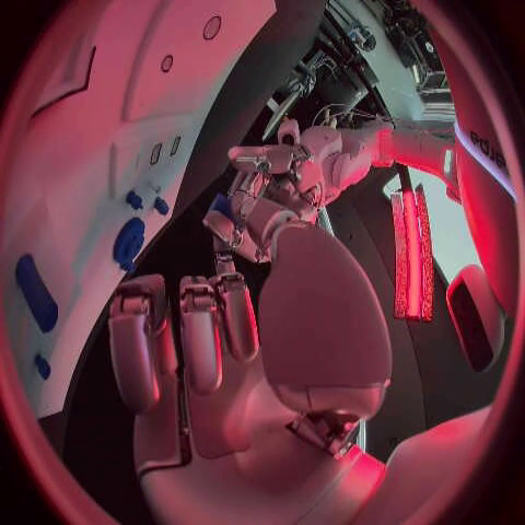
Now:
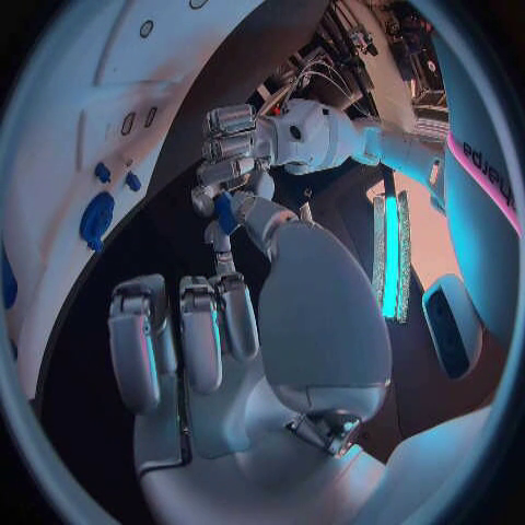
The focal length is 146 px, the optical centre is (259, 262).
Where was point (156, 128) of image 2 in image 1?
[180, 155]
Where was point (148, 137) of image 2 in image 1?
[173, 163]
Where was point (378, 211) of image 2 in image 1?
[397, 208]
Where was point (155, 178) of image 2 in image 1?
[180, 200]
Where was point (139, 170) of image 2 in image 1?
[166, 194]
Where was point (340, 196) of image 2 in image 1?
[357, 196]
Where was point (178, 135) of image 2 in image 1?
[199, 158]
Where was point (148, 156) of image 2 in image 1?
[173, 181]
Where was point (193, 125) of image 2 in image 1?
[211, 147]
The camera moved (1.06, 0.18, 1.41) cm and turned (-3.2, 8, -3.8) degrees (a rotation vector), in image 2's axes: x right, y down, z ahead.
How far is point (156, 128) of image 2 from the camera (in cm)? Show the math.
In image 1: (180, 155)
Lens distortion: too large to triangulate
Depth: about 14.6 cm
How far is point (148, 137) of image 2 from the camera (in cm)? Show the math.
In image 1: (173, 163)
Lens distortion: too large to triangulate
Depth: about 14.2 cm
